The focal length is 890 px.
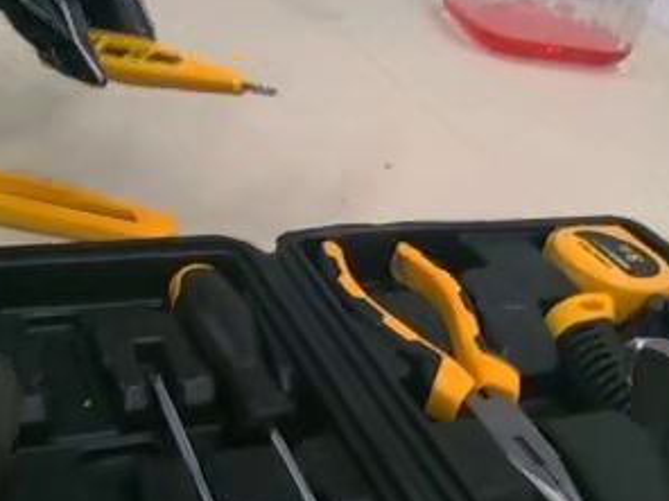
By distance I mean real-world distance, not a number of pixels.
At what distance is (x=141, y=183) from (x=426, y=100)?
0.844 feet

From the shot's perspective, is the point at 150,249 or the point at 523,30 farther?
the point at 523,30

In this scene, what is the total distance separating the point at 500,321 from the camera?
333 millimetres

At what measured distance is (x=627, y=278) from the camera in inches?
14.70

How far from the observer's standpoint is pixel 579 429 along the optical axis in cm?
28.7

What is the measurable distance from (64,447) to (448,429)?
4.44 inches

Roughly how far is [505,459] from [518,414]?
0.077ft

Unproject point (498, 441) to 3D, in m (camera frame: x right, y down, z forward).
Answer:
(0.049, 0.058, 0.272)

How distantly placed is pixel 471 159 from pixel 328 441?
0.30m

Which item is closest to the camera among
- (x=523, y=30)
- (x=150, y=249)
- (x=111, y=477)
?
(x=111, y=477)

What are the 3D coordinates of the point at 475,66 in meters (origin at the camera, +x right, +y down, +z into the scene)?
(0.106, -0.141, 0.696)

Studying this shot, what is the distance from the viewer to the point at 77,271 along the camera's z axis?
12.09 inches

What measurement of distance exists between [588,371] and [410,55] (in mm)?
418

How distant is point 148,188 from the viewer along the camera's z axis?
0.41m

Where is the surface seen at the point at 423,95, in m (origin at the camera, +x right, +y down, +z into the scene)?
(0.059, -0.105, 0.615)

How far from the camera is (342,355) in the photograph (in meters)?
0.29

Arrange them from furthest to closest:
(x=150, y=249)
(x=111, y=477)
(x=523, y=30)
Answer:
(x=523, y=30) > (x=150, y=249) > (x=111, y=477)

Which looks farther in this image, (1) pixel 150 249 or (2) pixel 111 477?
(1) pixel 150 249

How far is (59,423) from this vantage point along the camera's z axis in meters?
0.25

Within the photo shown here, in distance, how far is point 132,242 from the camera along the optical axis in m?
0.32

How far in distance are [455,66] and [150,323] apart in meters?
0.45

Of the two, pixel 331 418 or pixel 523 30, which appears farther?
pixel 523 30

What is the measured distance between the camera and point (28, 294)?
301 mm
